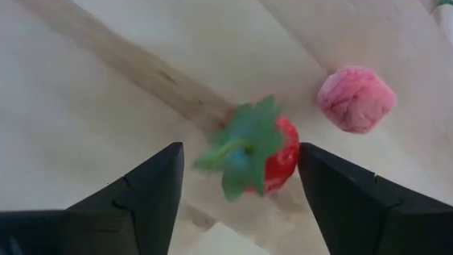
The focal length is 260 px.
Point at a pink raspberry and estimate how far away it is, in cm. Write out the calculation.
Pixel: (356, 98)
Opposite edges: (331, 75), (378, 122)
Apparent size = √((378 - 331)² + (122 - 75)²) = 66 px
Real size ≈ 2.6 cm
Depth = focal length × real size / apparent size = 260 × 2.6 / 66 = 10.2 cm
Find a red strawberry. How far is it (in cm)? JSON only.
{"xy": [269, 154], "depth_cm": 9.9}
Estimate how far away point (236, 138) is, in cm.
10.7
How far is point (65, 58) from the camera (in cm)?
10.0
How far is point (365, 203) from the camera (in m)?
0.066
